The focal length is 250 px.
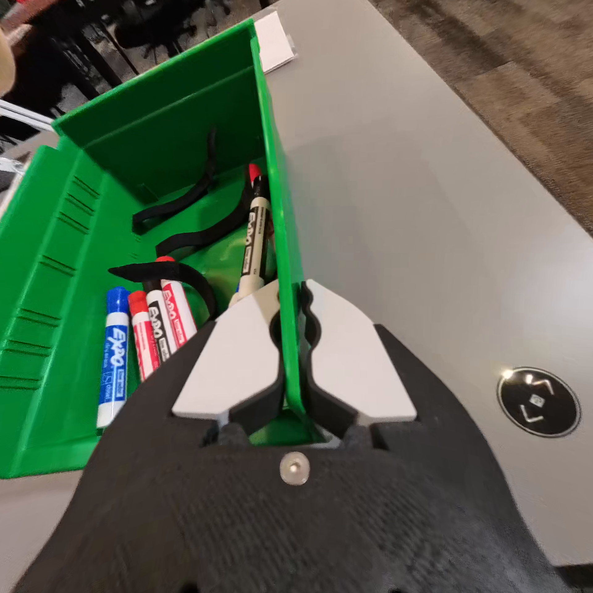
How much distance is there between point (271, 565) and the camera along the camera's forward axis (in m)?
0.039

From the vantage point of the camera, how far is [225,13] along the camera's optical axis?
248.0 cm

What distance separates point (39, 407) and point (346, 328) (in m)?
0.210

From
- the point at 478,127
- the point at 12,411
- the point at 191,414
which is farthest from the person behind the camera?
the point at 478,127

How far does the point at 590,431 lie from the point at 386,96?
1.042 ft

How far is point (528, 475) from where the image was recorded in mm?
123

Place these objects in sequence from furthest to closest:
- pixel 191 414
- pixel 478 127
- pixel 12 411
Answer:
pixel 478 127, pixel 12 411, pixel 191 414

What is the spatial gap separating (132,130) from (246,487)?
0.325m

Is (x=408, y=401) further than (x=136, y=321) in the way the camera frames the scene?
No

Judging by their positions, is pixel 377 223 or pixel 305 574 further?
pixel 377 223

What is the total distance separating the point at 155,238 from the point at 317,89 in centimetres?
26.8

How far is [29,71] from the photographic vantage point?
1408mm

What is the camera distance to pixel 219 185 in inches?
11.35

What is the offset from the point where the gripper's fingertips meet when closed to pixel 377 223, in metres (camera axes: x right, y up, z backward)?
(0.068, 0.054, -0.061)

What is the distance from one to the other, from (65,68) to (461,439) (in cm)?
243.3

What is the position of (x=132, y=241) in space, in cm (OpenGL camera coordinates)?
(-18.4, 6.2, -27.9)

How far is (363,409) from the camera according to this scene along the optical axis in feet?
0.217

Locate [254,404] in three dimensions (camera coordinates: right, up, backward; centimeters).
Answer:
(-1.1, -2.9, -6.7)

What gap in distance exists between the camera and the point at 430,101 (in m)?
0.243

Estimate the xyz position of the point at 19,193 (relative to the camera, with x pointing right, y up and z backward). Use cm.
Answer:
(-21.7, 8.1, -19.5)

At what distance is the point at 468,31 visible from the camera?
131.8 centimetres

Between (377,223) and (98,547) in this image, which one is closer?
(98,547)

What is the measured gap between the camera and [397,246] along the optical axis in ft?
0.635

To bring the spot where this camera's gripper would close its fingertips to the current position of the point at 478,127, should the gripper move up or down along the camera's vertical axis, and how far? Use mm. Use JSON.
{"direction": "up", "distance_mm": 139}

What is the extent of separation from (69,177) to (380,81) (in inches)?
13.22

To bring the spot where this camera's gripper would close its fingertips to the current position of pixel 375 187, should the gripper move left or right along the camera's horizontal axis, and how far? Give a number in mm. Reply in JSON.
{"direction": "right", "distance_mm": 71}

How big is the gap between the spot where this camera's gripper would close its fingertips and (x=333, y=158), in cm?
17.4
